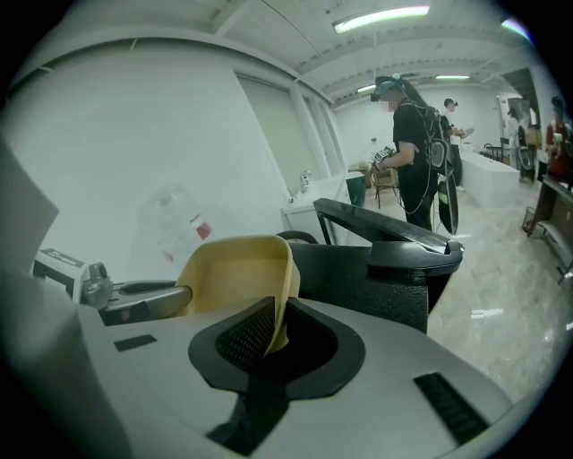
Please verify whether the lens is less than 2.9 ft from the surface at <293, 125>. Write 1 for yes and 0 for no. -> 0
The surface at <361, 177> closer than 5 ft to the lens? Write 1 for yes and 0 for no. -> 0
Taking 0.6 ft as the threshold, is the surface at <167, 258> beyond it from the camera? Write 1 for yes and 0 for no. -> 1
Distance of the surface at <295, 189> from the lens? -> 5.8 ft
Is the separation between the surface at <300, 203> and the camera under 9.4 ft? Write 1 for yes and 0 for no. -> 1
